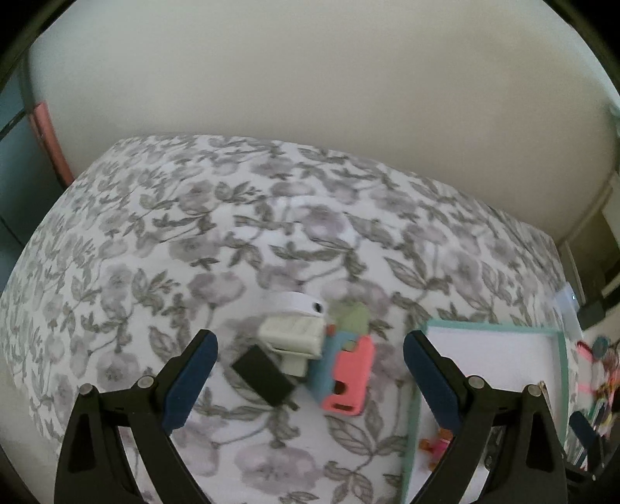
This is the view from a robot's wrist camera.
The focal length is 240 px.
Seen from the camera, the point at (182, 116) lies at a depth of 436mm.
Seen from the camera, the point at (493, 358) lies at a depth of 209mm.
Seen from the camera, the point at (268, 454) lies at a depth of 164mm.
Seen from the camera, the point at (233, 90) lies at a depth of 373mm.
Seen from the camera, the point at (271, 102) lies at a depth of 384mm.
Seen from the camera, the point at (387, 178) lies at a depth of 372mm.
